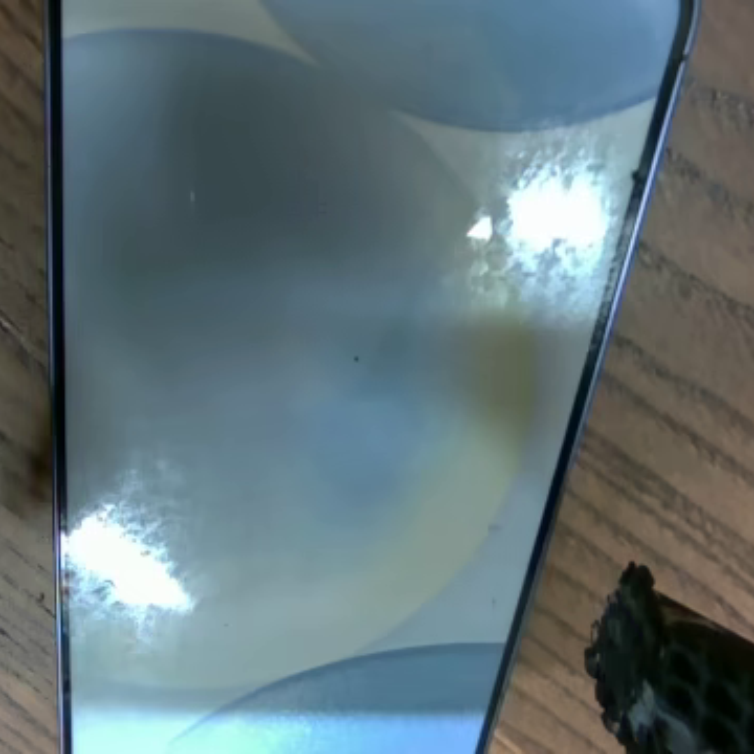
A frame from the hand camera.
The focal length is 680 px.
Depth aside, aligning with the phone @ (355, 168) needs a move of 0 inches right and 2 inches up.
